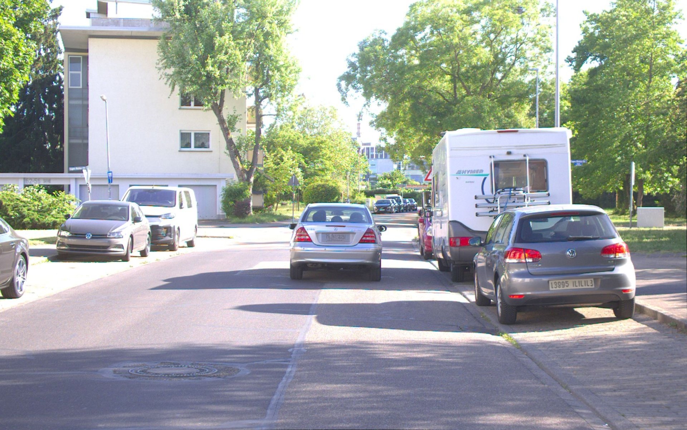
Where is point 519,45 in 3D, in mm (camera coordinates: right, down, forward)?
(10478, -9661, 72306)

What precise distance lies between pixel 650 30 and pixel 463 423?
64458 mm

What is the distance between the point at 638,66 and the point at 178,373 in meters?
63.9

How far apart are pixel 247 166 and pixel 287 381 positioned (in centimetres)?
6834

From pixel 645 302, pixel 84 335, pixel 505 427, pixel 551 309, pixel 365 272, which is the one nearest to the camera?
pixel 505 427

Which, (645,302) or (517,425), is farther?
(645,302)

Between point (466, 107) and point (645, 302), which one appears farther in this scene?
point (466, 107)

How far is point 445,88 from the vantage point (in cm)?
7457

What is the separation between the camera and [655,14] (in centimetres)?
7138

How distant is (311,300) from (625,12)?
198 feet

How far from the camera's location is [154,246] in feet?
103

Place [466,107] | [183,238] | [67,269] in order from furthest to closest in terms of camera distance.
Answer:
1. [466,107]
2. [183,238]
3. [67,269]

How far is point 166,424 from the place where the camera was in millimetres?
8434

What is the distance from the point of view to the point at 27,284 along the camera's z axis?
18.9 metres

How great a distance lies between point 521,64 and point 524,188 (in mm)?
47718

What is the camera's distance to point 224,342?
511 inches

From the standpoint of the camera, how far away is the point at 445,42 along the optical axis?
74686mm

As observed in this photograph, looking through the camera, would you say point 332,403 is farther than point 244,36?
No

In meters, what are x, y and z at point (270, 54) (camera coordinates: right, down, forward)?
(-4.53, -9.90, 78.24)

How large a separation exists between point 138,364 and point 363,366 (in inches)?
82.6

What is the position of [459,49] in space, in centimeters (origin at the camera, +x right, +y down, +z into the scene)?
(659, -892, 6833)

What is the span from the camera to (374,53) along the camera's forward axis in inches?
2666

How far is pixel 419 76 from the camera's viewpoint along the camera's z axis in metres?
68.7
